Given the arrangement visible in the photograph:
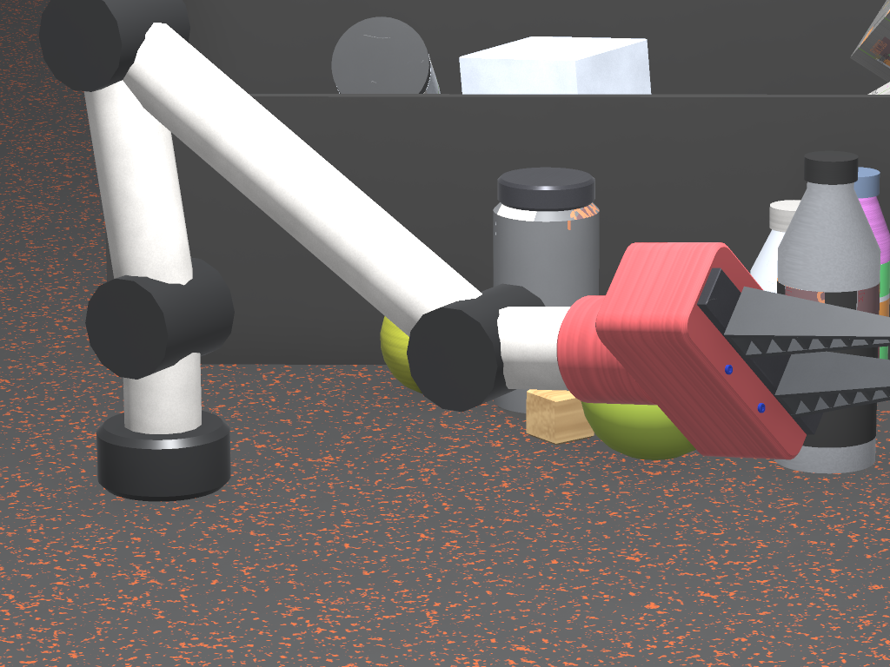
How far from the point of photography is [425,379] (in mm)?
1906

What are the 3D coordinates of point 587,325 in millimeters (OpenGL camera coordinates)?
(73, 4, -1842)

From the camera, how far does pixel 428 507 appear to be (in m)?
1.968

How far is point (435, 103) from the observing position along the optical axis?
2.216 metres

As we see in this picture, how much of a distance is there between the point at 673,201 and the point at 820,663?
21.95 inches

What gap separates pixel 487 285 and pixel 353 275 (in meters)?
0.335

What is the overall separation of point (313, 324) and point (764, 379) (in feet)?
1.685

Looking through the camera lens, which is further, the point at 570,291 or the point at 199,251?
the point at 199,251

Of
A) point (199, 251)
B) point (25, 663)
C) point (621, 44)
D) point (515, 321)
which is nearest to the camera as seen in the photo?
point (25, 663)

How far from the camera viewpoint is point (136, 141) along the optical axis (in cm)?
195.2

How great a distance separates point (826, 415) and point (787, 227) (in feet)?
0.423

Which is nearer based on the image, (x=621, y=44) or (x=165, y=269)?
(x=165, y=269)

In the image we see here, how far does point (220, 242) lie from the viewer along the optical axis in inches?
88.27

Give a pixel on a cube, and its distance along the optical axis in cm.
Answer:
(556, 417), 207.7 cm

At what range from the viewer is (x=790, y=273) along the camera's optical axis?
6.592 feet

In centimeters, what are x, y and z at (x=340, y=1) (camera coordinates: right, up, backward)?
(-7.5, 23.8, -259.7)

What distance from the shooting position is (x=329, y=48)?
260.6 cm

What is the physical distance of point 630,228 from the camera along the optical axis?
223.1cm
